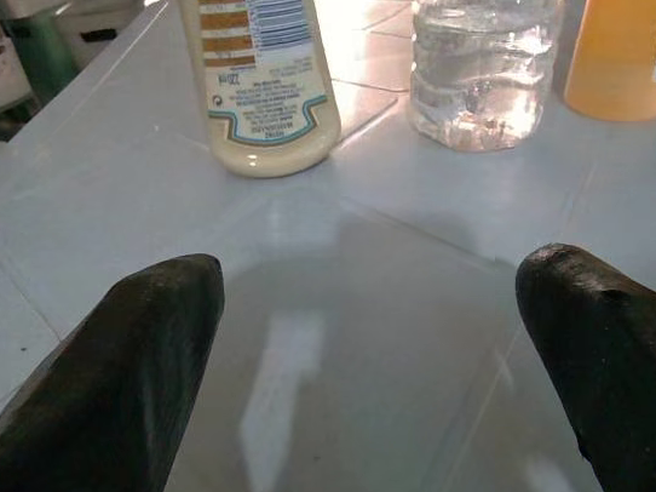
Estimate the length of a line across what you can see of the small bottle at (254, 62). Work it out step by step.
Real size ≈ 4.8 cm
Endpoints: (197, 75), (322, 49)
Size in pixels = √((322 - 197)² + (75 - 49)²) = 128 px
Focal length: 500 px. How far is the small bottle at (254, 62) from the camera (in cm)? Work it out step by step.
Distance from the camera = focal length · real size / size in pixels = 500 · 4.8 / 128 = 18.8 cm
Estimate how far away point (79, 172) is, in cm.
24.9
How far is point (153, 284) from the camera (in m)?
0.079
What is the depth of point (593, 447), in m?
0.078
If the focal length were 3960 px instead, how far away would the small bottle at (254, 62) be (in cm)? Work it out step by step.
Distance from the camera = focal length · real size / size in pixels = 3960 · 4.8 / 128 = 148.5 cm
